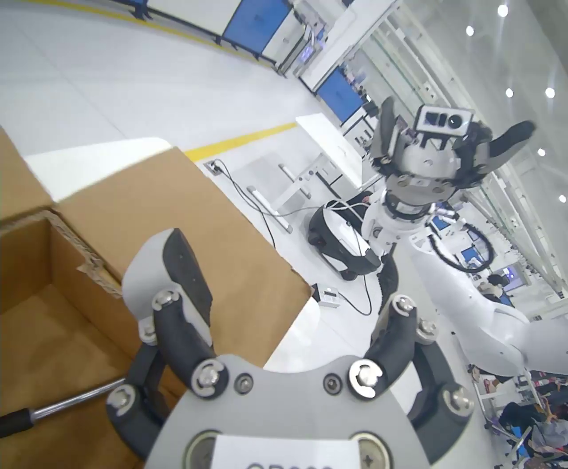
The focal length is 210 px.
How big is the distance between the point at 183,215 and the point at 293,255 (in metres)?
1.458

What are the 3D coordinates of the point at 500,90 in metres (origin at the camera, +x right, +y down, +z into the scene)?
(6.521, -4.457, 5.840)

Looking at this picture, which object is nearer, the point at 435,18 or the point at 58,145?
the point at 58,145

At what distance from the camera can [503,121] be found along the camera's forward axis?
618.6cm

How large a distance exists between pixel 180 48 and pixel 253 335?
3.095m

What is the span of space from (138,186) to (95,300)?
0.400 feet

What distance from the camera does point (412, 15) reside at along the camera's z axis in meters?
5.833

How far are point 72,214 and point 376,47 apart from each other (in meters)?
9.666

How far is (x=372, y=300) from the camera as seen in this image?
209.0 centimetres

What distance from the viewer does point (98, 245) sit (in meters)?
0.166

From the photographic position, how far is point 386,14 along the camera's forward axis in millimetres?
4829

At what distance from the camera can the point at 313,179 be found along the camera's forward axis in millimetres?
2827

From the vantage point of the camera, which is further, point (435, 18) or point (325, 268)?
point (435, 18)

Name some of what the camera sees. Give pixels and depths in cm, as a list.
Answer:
- metal rod (76, 402): 20.3 cm

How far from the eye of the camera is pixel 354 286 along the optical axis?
2011 millimetres

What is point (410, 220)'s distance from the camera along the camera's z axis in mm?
289

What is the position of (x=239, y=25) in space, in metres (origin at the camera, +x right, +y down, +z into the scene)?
(-0.765, -3.166, 3.026)

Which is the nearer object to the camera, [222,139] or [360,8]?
[222,139]
